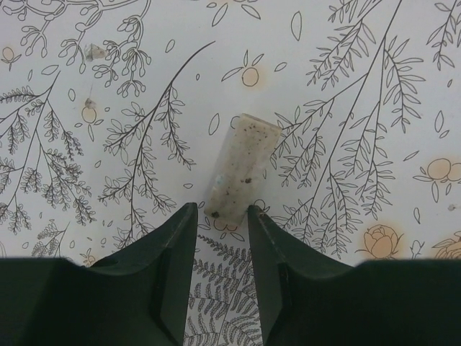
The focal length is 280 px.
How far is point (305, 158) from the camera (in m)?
0.140
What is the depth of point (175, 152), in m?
0.151
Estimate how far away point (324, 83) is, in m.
0.128
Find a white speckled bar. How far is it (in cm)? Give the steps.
Pixel: (248, 149)
Opposite edges: (222, 163), (263, 179)
Size in pixels = sqrt((263 - 222)**2 + (179 - 163)**2) = 44 px
Physical size ~ 2.2 cm
Distance from the camera = focal length * physical size / size in pixels = 280 * 2.2 / 44 = 14.0 cm
